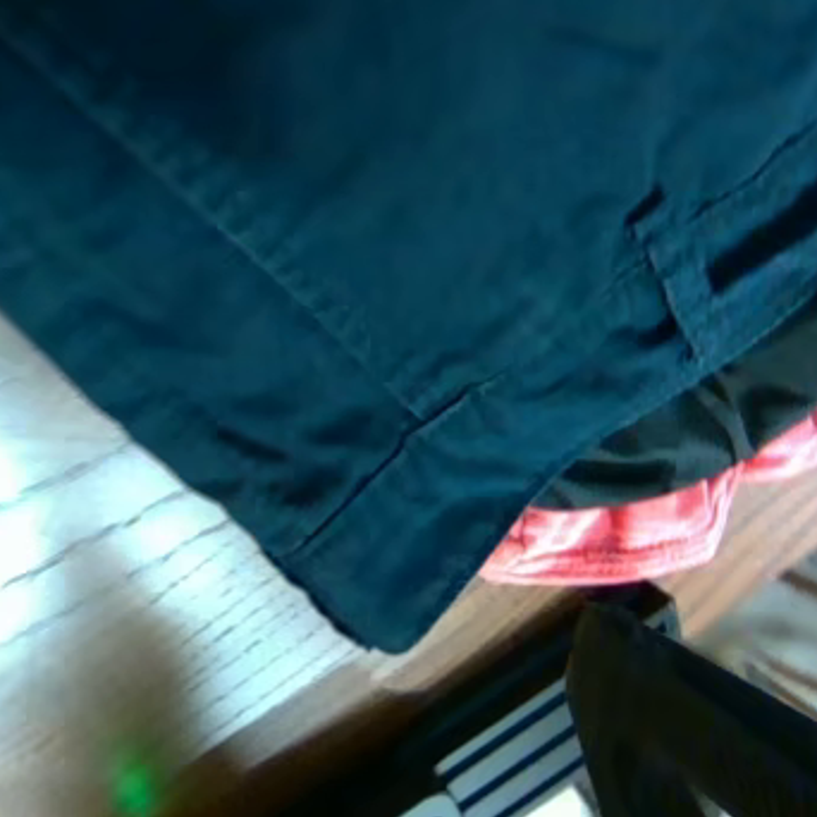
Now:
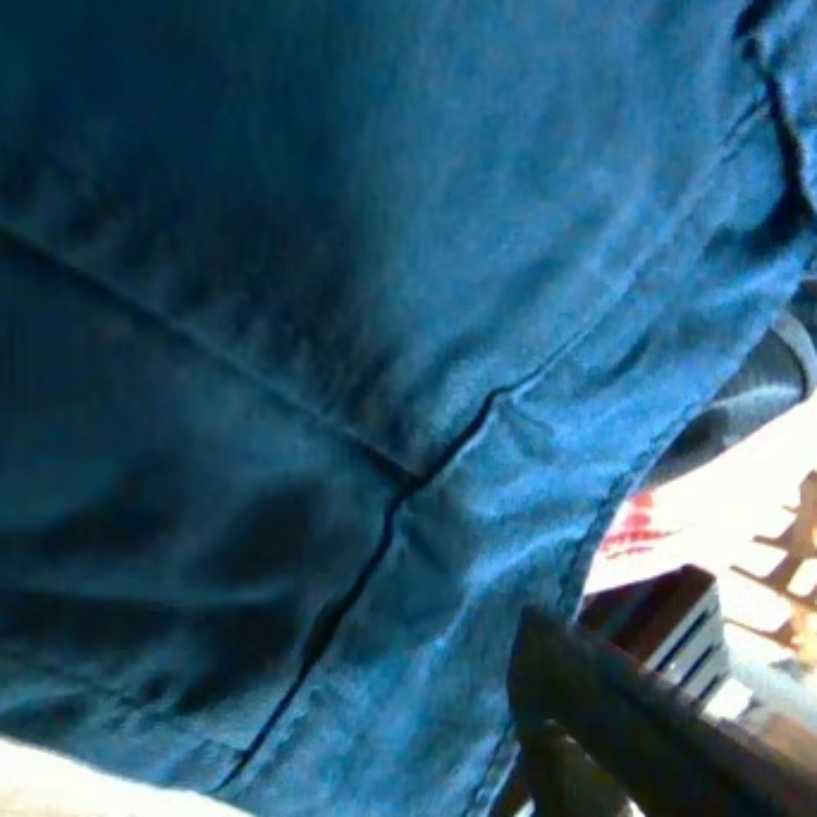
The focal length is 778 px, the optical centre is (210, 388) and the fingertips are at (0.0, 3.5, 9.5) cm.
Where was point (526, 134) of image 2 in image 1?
[490, 261]
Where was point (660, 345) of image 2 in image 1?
[576, 384]
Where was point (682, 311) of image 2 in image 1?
[596, 370]
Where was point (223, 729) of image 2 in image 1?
[301, 519]
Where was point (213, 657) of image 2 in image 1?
[303, 481]
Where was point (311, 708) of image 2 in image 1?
[346, 526]
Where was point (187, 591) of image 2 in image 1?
[296, 446]
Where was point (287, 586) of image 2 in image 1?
[345, 458]
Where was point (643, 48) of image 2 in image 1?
[564, 227]
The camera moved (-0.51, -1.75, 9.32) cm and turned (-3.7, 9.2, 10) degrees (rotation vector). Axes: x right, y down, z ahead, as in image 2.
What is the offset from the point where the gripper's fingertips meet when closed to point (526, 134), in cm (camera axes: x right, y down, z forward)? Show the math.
Same point in image 1: (490, 261)
Lens distortion: small
Without the rotation = (490, 261) rotated by (3.7, -9.2, -10) degrees = (330, 180)
Disparity in x = 330 - 526 = -196 px
Pixels from centre = 330 - 210 = 120 px
Depth = (focal length × move right - pixels from centre × move ahead) / disparity = (778 × (-0.51) - 120 × 9.32) / (-196) = (-396.78 - 1118.4) / (-196) = -1515.18 / (-196) = 7.7 cm
Right of the camera = (x - centre x) × depth / focal length = (526 - 210) × 7.7 / 778 = 3.1 cm
Down from the camera = (y - centre y) × depth / focal length = (134 - 388) × 7.7 / 778 = -2.5 cm
From the fingertips = (right, down, depth) - fingertips = (3.1, -2.5, 7.7) - (0.0, 3.5, 9.5) = (3.1, -6.0, -1.8) cm
Is that point where the fingertips would close? no
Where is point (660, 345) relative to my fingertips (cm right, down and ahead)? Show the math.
Same point in image 1: (576, 384)
Lens distortion: small
Without the rotation = (576, 384) rotated by (3.7, -9.2, -10) degrees = (425, 286)
Disparity in x = 425 - 660 = -235 px
Pixels from centre = 425 - 210 = 215 px
Depth = (focal length × move right - pixels from centre × move ahead) / disparity = (778 × (-0.51) - 215 × 9.32) / (-235) = (-396.78 - 2003.8) / (-235) = -2400.58 / (-235) = 10.2 cm
Right of the camera = (x - centre x) × depth / focal length = (660 - 210) × 10.2 / 778 = 5.9 cm
Down from the camera = (y - centre y) × depth / focal length = (345 - 388) × 10.2 / 778 = -0.6 cm
From the fingertips = (right, down, depth) - fingertips = (5.9, -0.6, 10.2) - (0.0, 3.5, 9.5) = (5.9, -4.1, 0.7) cm
Is that point where the fingertips would close? no
